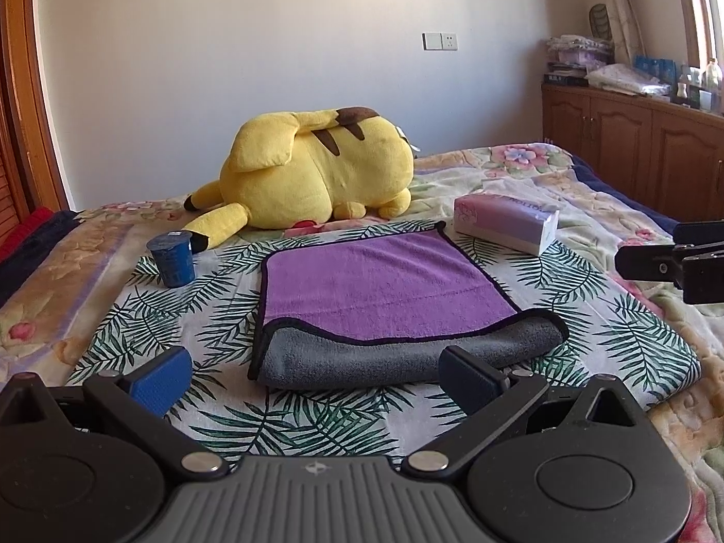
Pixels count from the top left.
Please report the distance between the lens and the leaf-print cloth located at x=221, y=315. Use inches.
around 17.5 in
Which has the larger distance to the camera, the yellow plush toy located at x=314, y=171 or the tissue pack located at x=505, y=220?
the yellow plush toy
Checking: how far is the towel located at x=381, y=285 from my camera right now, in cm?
around 46.1 cm
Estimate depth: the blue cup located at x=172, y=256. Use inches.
around 19.7 in
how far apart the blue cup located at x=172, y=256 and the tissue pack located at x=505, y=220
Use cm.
around 47.6 cm
